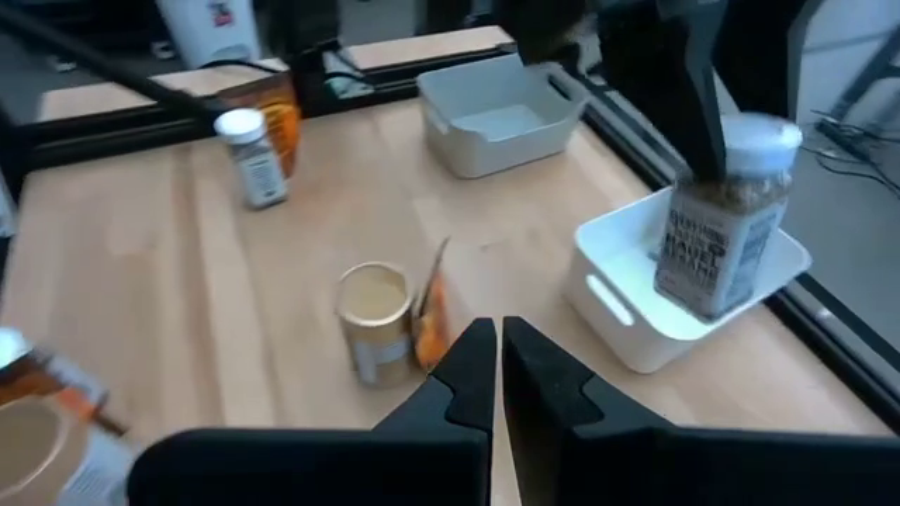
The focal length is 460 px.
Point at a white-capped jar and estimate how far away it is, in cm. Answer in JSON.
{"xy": [239, 125], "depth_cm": 46.0}
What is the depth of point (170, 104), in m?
0.566
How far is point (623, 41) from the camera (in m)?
0.200
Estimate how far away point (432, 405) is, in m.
0.063
